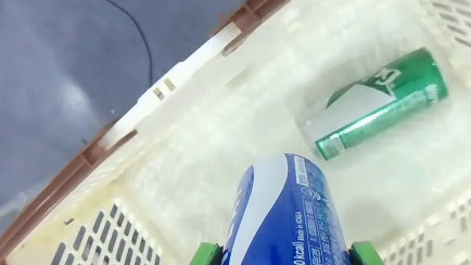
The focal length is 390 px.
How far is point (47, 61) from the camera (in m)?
1.321
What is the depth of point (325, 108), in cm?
33.6
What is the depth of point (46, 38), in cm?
130.0
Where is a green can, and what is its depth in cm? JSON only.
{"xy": [408, 85], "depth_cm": 31.3}
